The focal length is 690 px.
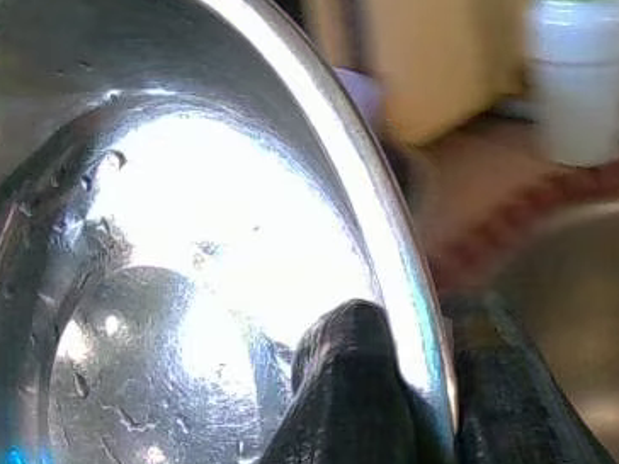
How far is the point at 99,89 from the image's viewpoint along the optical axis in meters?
0.14

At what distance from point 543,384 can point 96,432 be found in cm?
11.3

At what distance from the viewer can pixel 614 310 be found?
1.115 feet

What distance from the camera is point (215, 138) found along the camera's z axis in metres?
0.13

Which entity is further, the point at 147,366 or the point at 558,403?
the point at 147,366

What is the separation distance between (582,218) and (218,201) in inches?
9.69

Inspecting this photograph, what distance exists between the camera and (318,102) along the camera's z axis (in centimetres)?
7.9

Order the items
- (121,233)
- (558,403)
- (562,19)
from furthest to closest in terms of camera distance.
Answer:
1. (562,19)
2. (121,233)
3. (558,403)

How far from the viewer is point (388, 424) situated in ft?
0.21

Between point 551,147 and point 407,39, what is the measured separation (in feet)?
0.30

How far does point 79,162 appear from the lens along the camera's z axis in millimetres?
153

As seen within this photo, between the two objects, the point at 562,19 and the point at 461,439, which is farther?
the point at 562,19

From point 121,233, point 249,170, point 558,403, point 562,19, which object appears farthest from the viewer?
point 562,19

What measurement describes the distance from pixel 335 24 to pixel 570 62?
11.0cm

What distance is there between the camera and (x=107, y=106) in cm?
14.4

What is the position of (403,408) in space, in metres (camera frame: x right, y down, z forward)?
(0.009, 0.018, 0.067)

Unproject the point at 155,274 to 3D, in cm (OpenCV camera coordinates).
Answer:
(-3.1, 0.9, 14.1)

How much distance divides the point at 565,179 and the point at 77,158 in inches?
10.19

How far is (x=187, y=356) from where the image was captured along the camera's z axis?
0.440ft

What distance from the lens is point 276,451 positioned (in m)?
0.06

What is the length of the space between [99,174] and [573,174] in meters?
0.26

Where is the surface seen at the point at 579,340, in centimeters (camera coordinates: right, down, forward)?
(14.1, 5.7, 34.8)

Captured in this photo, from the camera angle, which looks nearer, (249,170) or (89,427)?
(249,170)
